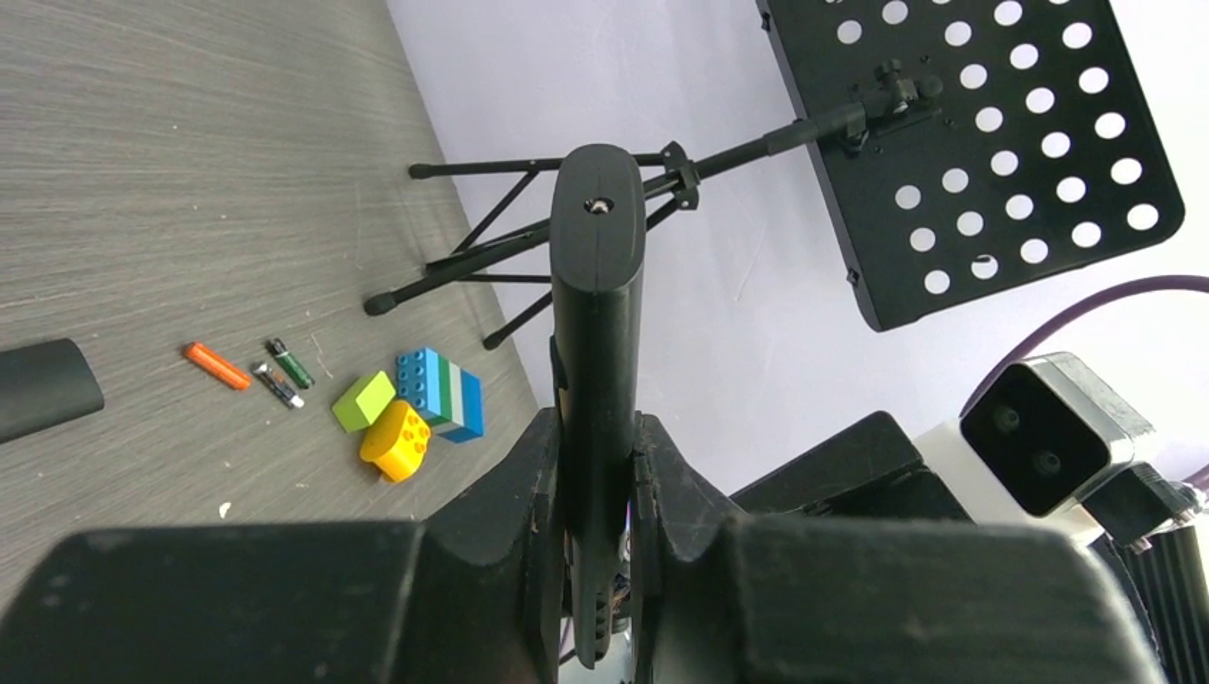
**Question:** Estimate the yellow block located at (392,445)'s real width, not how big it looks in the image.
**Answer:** To fit around the yellow block located at (392,445), the fingers should spread 4.9 cm.

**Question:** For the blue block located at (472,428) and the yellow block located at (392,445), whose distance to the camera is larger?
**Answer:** For the blue block located at (472,428) versus the yellow block located at (392,445), the deeper object is the blue block.

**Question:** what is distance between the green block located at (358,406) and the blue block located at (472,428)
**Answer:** Going straight from the green block located at (358,406) to the blue block located at (472,428) covers 15.4 cm.

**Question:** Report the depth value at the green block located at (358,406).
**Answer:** From where the picture was taken, the green block located at (358,406) is about 47.7 cm away.

